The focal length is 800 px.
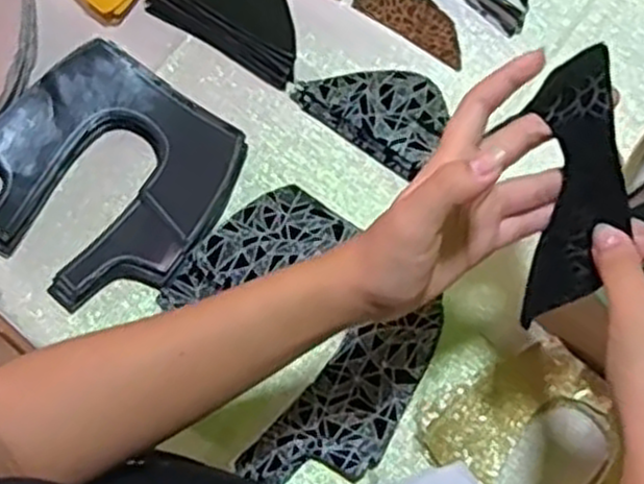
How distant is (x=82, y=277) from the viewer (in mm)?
598

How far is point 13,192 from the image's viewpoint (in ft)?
1.990

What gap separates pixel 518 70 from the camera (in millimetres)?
390

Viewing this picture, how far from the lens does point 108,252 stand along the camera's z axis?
0.604 m

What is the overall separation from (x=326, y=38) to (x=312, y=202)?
16.0 centimetres

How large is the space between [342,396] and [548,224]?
0.228 meters

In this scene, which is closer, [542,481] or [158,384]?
[158,384]

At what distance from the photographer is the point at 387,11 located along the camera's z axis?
69.9cm

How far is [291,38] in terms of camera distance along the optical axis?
0.653 metres

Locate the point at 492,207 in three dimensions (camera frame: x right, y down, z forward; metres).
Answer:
(0.083, -0.018, 0.403)

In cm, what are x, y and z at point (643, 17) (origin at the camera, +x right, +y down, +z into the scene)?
(28.0, -19.8, 71.8)

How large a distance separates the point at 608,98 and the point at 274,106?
1.090 ft

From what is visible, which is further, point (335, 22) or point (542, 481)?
point (335, 22)

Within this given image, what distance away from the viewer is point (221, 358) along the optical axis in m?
0.378

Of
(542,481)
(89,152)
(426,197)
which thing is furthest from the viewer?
(89,152)

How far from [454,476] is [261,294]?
10.28 inches

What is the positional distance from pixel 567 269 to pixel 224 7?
381 millimetres

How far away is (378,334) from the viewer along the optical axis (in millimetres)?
591

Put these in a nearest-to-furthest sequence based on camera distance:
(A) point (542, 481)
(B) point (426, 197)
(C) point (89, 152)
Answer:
(B) point (426, 197), (A) point (542, 481), (C) point (89, 152)

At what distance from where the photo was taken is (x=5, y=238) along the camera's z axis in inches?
23.74

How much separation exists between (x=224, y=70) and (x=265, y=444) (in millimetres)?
311

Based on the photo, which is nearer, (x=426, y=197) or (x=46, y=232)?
(x=426, y=197)

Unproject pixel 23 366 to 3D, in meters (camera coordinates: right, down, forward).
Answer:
(-0.146, 0.061, 0.380)
